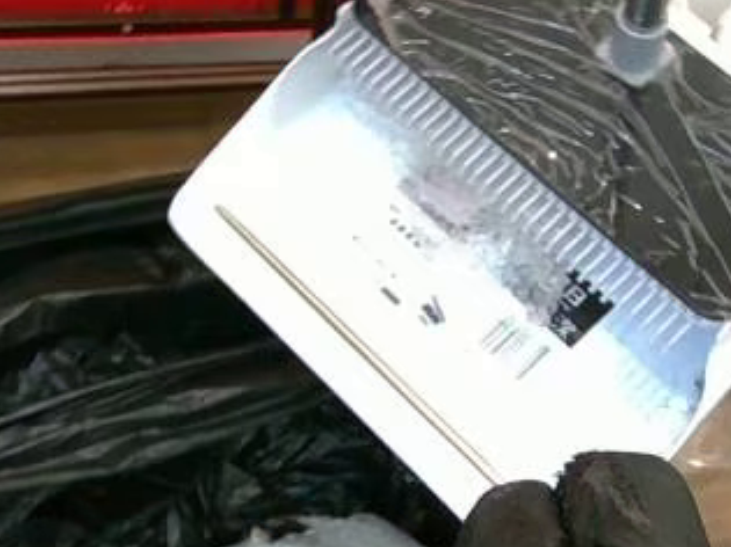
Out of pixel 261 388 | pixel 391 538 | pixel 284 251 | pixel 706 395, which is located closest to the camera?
pixel 706 395

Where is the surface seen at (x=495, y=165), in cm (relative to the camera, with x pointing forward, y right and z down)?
(44.3, 6.1, -5.0)

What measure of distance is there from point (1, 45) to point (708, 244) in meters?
0.658

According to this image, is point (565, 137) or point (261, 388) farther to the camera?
point (261, 388)

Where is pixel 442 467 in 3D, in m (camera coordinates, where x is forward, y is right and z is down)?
(0.438, 0.036, 0.091)

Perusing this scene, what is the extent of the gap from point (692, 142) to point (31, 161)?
785 mm

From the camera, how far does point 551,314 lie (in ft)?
1.458

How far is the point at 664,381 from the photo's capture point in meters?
0.417

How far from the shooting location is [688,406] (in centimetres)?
41.1

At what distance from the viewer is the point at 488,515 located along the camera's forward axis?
88mm

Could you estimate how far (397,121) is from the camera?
1.576 feet

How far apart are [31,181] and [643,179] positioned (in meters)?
0.760

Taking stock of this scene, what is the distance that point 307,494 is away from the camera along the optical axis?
0.745 metres

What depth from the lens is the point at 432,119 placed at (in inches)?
18.01

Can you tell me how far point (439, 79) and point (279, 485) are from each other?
41.4cm

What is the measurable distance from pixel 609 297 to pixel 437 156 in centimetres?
11.3

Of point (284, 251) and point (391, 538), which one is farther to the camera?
point (391, 538)

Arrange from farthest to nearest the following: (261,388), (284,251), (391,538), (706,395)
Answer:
(391,538)
(261,388)
(284,251)
(706,395)

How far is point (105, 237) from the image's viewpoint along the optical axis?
0.635 m

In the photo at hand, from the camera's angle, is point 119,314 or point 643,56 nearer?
point 643,56

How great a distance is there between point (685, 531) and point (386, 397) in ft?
1.254

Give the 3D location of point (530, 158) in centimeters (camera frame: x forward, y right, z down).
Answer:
(42.0, 7.4, -5.1)

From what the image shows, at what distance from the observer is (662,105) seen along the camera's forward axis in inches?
16.71
